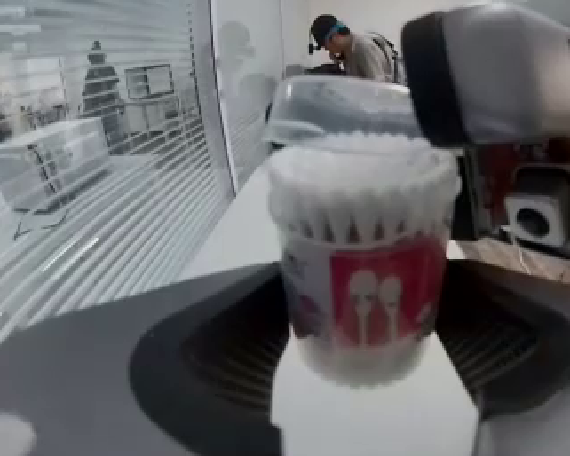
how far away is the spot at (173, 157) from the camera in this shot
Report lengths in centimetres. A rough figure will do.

Approx. 60 cm.

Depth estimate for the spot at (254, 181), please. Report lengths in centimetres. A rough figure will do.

Approx. 96 cm.

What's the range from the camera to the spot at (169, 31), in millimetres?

Approx. 492 mm.

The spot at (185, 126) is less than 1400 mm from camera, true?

Yes.

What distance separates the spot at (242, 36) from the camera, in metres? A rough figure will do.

Approx. 0.86 m.

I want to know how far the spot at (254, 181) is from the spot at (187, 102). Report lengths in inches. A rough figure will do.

Approx. 16 in.

